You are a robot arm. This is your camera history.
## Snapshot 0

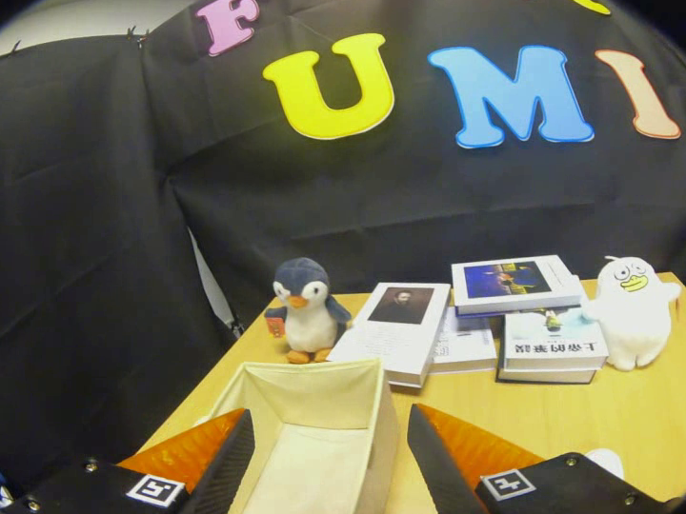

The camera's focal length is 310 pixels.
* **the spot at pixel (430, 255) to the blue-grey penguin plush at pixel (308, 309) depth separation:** 26.0 cm.
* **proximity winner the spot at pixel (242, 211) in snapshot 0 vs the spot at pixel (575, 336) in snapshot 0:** The spot at pixel (575, 336) in snapshot 0.
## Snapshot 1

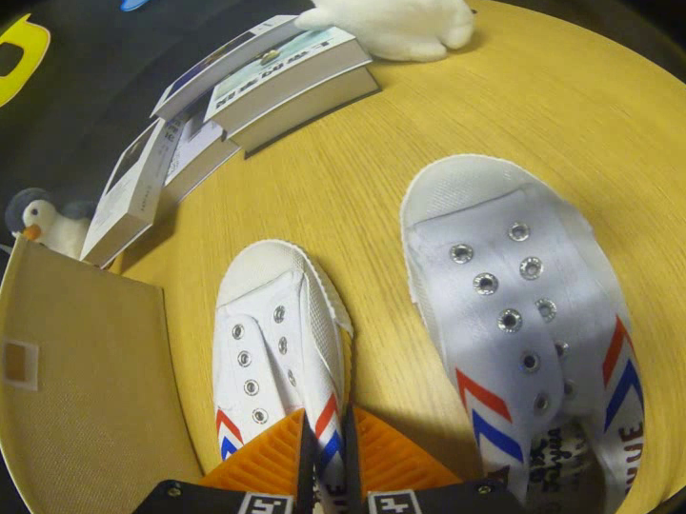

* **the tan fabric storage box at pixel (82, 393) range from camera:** 15.0 cm.
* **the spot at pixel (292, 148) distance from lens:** 28.5 cm.
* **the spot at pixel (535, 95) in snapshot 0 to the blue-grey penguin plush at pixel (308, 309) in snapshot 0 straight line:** 77.4 cm.
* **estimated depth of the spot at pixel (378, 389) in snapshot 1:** 16.3 cm.
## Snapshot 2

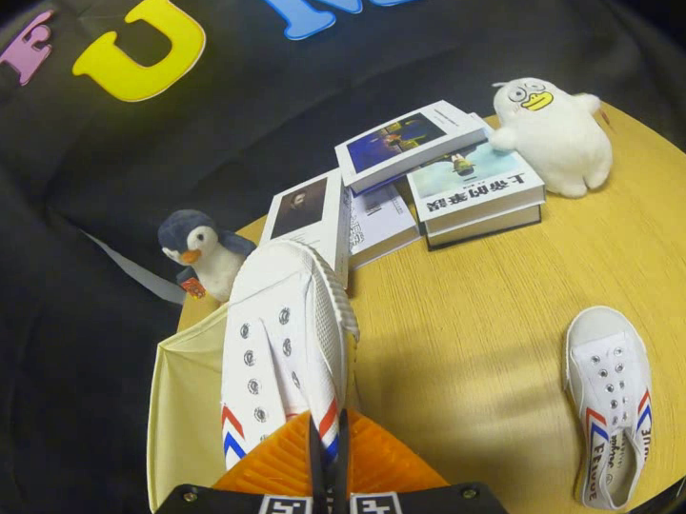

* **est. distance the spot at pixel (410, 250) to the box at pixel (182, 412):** 40.7 cm.
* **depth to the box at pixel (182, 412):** 31.5 cm.
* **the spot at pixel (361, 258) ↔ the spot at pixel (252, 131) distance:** 47.2 cm.
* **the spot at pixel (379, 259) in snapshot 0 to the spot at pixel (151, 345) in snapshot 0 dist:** 78.2 cm.
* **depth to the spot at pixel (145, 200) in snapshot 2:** 78.8 cm.
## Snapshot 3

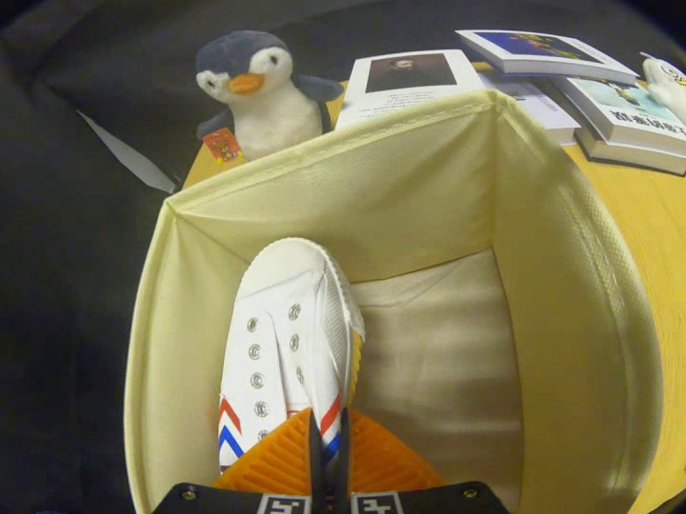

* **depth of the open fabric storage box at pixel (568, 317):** 11.0 cm.
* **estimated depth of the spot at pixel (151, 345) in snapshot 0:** 83.3 cm.
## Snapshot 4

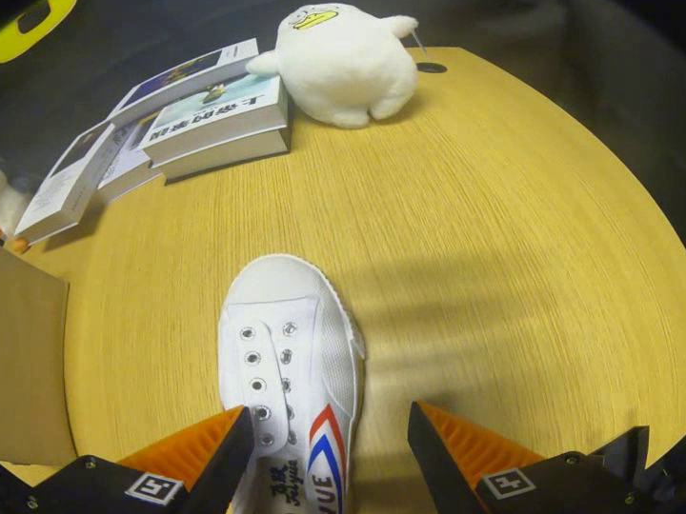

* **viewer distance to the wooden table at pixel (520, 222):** 23.6 cm.
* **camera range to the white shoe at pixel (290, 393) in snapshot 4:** 14.9 cm.
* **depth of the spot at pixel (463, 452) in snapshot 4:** 8.7 cm.
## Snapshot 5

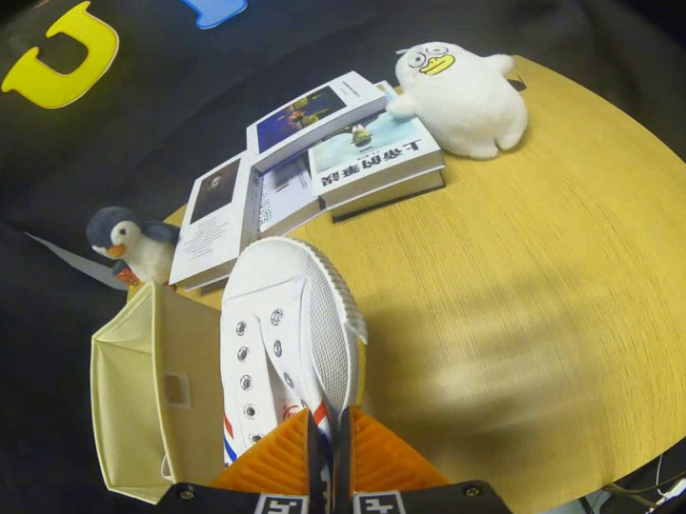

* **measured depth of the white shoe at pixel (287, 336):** 14.6 cm.
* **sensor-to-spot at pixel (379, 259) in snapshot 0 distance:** 87.1 cm.
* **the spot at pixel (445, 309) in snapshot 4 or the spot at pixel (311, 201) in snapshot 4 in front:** The spot at pixel (445, 309) in snapshot 4.
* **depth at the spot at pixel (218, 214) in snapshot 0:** 99.5 cm.
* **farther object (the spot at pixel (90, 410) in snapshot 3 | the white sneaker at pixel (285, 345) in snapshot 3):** The spot at pixel (90, 410) in snapshot 3.
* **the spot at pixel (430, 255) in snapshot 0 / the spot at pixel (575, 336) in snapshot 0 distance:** 48.3 cm.
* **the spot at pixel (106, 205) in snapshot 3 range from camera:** 63.5 cm.
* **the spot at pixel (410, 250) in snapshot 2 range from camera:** 44.7 cm.
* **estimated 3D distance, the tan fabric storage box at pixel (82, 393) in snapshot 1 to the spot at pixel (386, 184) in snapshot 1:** 29.1 cm.
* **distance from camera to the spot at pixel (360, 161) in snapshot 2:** 48.8 cm.
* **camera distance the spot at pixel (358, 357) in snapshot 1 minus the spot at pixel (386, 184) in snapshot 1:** -3.9 cm.
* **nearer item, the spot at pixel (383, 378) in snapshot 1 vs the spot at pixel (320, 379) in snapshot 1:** The spot at pixel (320, 379) in snapshot 1.
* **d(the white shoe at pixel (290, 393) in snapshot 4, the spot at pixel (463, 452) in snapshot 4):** 9.7 cm.
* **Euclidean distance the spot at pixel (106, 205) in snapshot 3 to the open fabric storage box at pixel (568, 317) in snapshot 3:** 90.5 cm.
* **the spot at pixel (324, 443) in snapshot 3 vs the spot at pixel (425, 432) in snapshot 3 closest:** The spot at pixel (324, 443) in snapshot 3.
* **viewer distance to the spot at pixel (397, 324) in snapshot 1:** 17.4 cm.
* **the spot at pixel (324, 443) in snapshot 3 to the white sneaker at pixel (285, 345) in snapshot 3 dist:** 5.7 cm.
